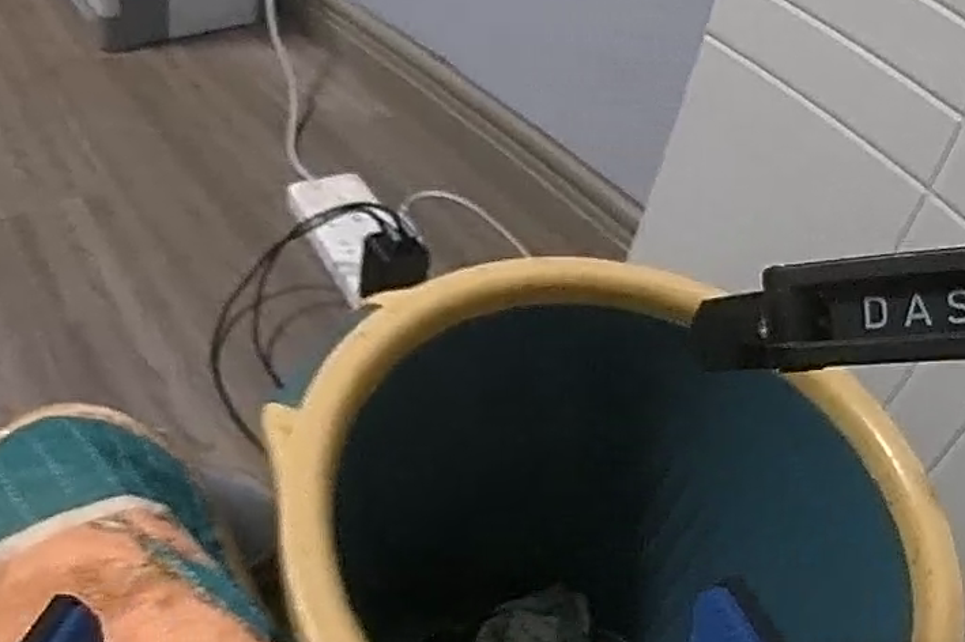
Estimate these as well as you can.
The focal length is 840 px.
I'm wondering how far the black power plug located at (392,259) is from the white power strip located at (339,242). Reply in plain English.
The distance separating the white power strip located at (339,242) and the black power plug located at (392,259) is roughly 11.4 cm.
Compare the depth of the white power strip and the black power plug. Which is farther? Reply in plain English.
Depth comparison of the white power strip and the black power plug: the farther is the white power strip.
